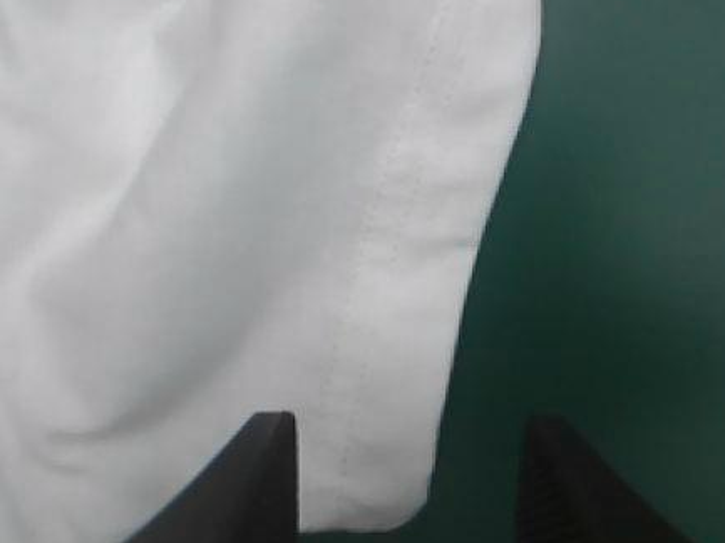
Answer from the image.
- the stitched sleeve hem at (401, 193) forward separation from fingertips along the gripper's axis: 5.0 cm
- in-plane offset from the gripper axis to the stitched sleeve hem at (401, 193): left 0.1 cm, then up 2.8 cm
